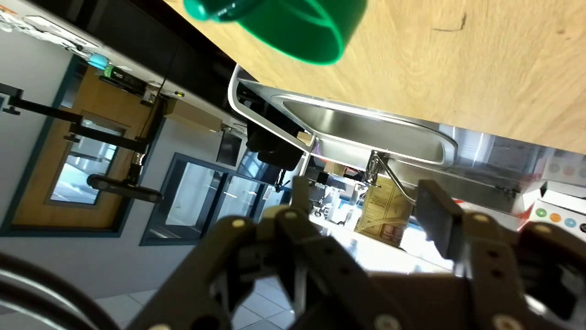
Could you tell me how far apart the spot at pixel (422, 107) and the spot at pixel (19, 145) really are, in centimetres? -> 327.6 centimetres
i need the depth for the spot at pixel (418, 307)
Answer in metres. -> 0.084 metres
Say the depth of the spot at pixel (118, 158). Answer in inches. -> 135.3 inches
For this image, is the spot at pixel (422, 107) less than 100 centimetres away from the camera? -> yep
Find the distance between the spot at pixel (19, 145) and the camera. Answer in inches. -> 106.9 inches
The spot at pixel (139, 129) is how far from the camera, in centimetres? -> 344.2 centimetres
